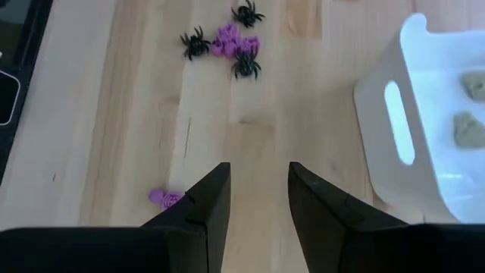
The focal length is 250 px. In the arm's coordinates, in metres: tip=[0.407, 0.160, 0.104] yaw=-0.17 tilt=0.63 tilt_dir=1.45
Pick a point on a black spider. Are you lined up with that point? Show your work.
Black spider: pixel (246, 15)
Spot straight below the gripper: (257, 188)
Error right in the image ≈ -0.010 m
Error up in the image ≈ 0.168 m
Image right, in the arm's axes = (cos(yaw), sin(yaw)) = (cos(-0.17), sin(-0.17)) = (0.986, -0.169)
Image up, in the arm's axes = (-sin(yaw), cos(yaw)) = (0.169, 0.986)
Move = error right × image right + error up × image up = -0.010 × (0.986, -0.169) + 0.168 × (0.169, 0.986) = (0.019, 0.167) m
Goal = tip + move = (0.407, 0.160) + (0.019, 0.167) = (0.426, 0.327) m
Distance to move = √(0.019² + 0.167²) = 0.168 m
Lined up (within 0.02 m)? 0.168 ≥ 0.02, so no
